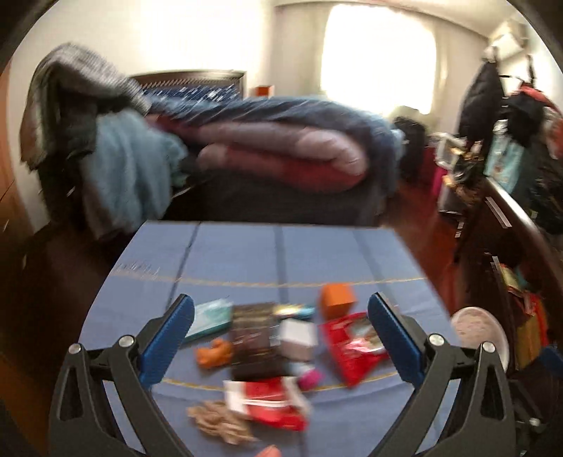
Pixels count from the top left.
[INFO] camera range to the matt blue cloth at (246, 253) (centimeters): 37
